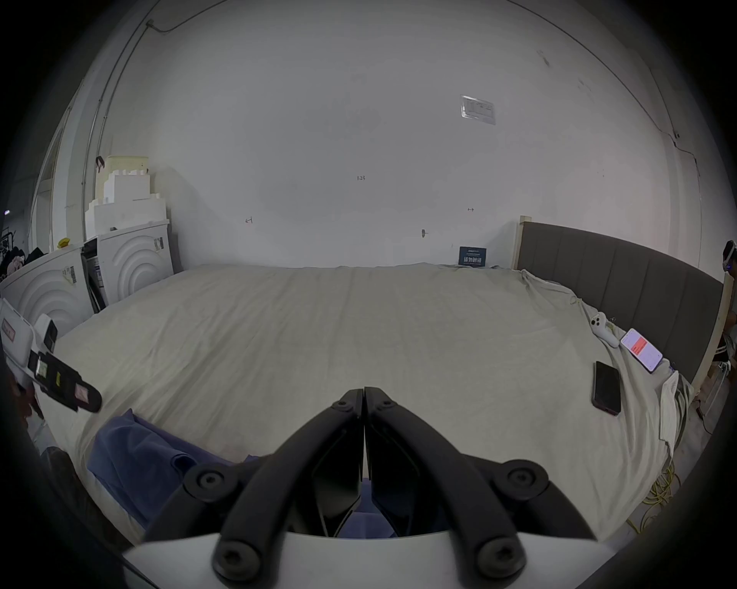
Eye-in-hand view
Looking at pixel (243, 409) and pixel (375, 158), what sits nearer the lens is pixel (243, 409).
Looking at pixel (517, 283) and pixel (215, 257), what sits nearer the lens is pixel (517, 283).
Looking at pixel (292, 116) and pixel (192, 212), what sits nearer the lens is pixel (292, 116).
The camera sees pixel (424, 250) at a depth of 115.3 cm.
